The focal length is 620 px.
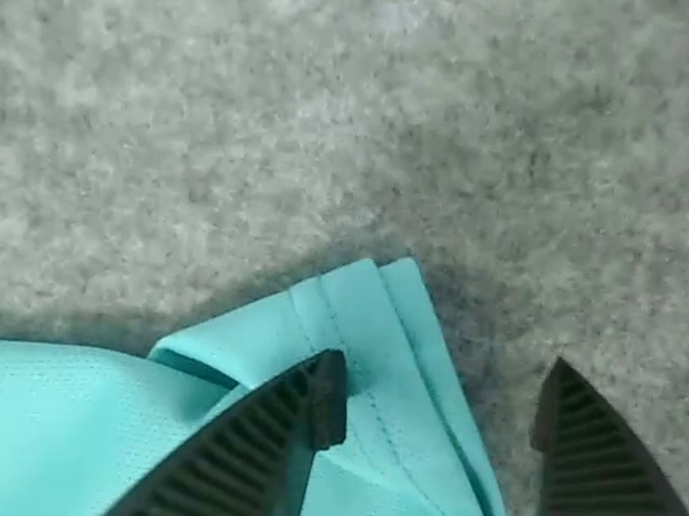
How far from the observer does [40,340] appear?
15.4 cm

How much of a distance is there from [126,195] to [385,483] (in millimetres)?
88

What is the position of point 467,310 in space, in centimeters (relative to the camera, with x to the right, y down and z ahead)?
(2.9, 1.2, 14.6)

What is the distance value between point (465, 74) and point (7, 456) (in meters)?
0.133

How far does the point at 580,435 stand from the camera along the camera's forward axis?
0.102 m

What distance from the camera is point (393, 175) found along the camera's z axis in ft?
0.451

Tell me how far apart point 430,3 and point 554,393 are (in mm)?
81

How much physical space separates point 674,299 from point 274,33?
108 mm

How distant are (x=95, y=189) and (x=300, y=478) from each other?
0.080 m

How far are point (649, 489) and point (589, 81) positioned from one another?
82mm

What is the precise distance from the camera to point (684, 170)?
0.134m

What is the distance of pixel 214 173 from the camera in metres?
0.140

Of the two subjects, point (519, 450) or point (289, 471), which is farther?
point (519, 450)

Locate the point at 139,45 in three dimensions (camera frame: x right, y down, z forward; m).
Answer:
(-0.043, -0.044, 0.133)

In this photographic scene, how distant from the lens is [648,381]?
148 millimetres

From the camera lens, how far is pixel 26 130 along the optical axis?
0.139m

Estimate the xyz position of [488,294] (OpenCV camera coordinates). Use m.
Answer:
(0.034, 0.009, 0.144)

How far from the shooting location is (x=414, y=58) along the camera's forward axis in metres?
0.130

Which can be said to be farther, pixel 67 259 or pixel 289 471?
pixel 67 259

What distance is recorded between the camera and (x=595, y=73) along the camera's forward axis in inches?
5.08

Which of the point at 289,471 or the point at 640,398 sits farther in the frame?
the point at 640,398
